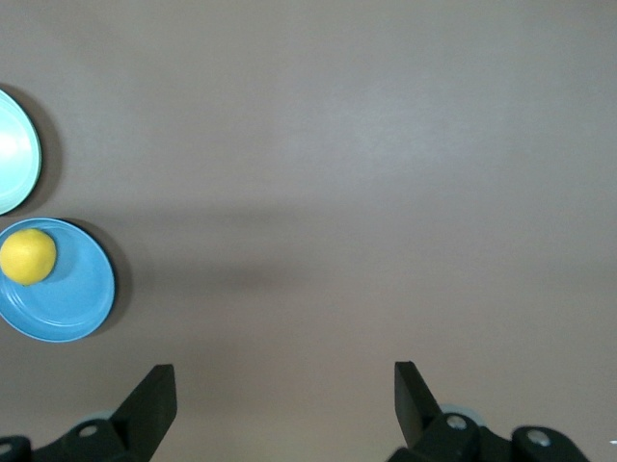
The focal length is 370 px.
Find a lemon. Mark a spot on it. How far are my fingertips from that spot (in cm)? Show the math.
Where the fingertips would meet: pixel (286, 368), depth ≈ 16.4 cm
Lemon: pixel (27, 256), depth ≈ 52.8 cm
Ahead = object depth - fingertip depth = 52.8 - 16.4 = 36.4 cm
Right of the fingertips ≈ -39.5 cm
Down from the fingertips ≈ -2.5 cm
Distance = √(ahead² + right² + down²) = √(36.4² + (-39.5)² + (-2.5)²) = 53.8 cm
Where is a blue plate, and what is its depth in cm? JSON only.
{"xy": [78, 298], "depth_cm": 58.0}
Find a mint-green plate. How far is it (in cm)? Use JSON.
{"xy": [11, 148], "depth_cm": 54.0}
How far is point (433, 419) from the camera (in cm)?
11.2
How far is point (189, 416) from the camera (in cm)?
62.4
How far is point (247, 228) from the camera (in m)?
0.56
